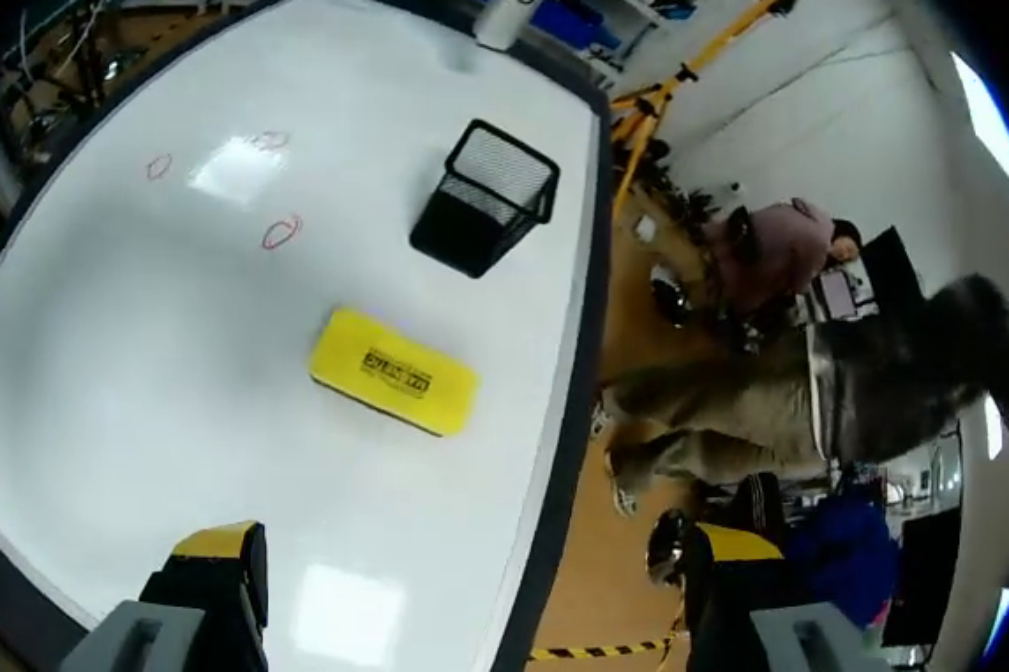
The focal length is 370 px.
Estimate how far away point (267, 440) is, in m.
0.213
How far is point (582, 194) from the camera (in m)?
0.422
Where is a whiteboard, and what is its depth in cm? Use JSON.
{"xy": [198, 286], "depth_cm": 21.1}
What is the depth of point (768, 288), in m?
1.229
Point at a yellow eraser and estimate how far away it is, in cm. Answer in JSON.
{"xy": [415, 383], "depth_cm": 24.1}
